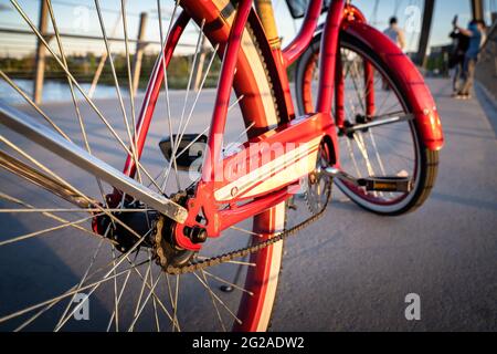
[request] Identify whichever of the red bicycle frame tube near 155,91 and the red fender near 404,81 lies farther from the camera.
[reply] the red fender
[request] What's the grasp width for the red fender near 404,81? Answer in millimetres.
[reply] Looks like 64 mm.
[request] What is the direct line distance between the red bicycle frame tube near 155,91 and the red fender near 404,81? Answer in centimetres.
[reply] About 69.1 cm apart.
